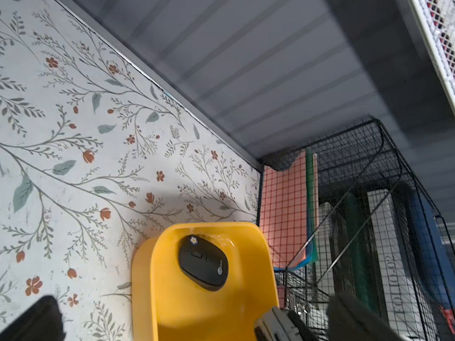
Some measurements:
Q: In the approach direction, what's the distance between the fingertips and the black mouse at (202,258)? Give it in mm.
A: 238
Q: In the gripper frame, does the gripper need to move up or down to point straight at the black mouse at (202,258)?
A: down
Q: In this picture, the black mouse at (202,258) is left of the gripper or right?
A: right
